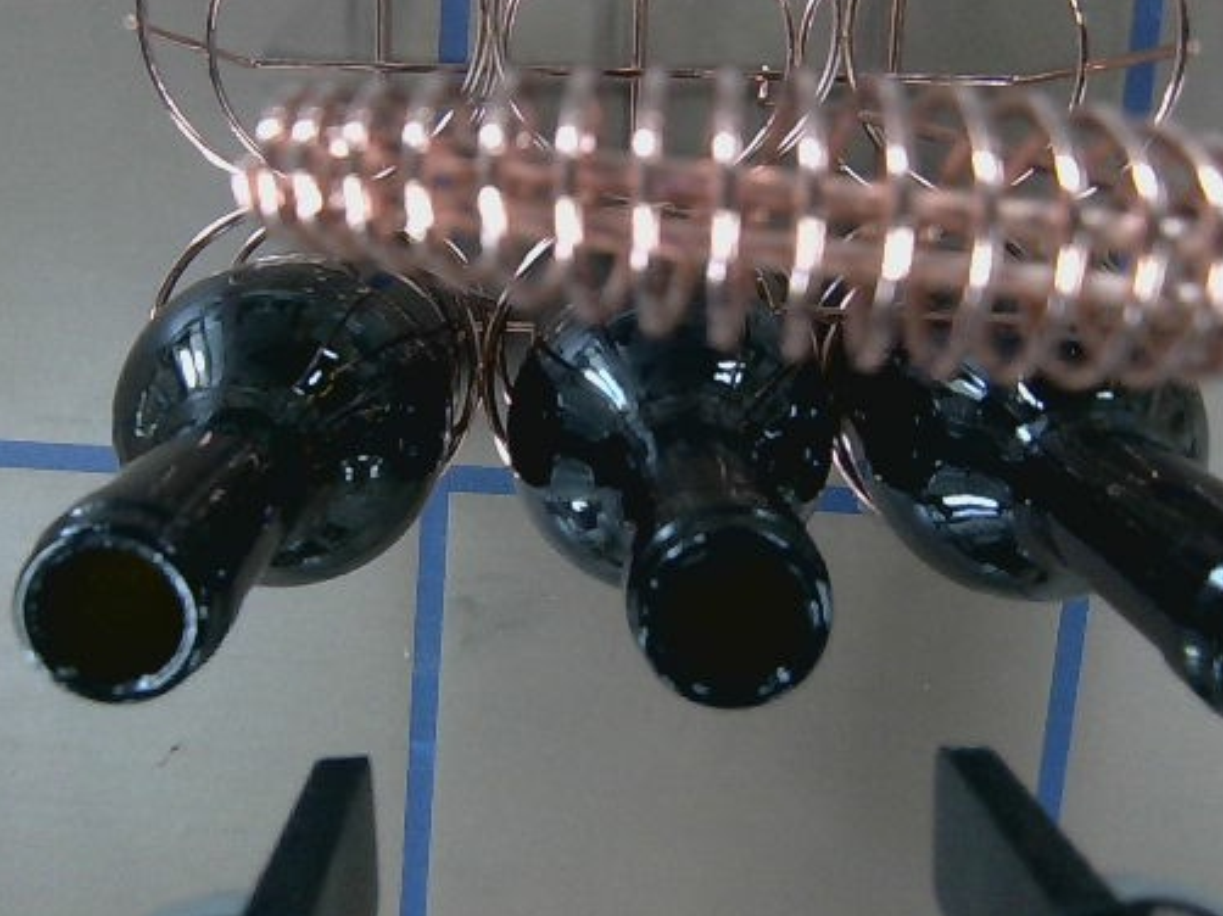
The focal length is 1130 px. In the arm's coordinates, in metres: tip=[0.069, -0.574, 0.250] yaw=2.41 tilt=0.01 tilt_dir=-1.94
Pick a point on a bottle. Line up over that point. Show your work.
Bottle: at (293, 391)
Where the gripper would land: (604, 485)
Offset right in the image: about -0.063 m
Offset up in the image: about 0.052 m
Image right, in the arm's axes = (cos(yaw), sin(yaw)) = (cos(2.41), sin(2.41)) = (-0.744, 0.668)
Image up, in the arm's axes = (-sin(yaw), cos(yaw)) = (-0.668, -0.744)
Move = offset right * image right + offset up * image up = -0.063 * (-0.744, 0.668) + 0.052 * (-0.668, -0.744) = (0.012, -0.081) m
Target = tip + move = (0.069, -0.574) + (0.012, -0.081) = (0.081, -0.655) m
Distance to move = sqrt(0.012^2 + (-0.081)^2) = 0.082 m
Lined up to begin with (within 0.02 m)? 0.082 >= 0.02, so no
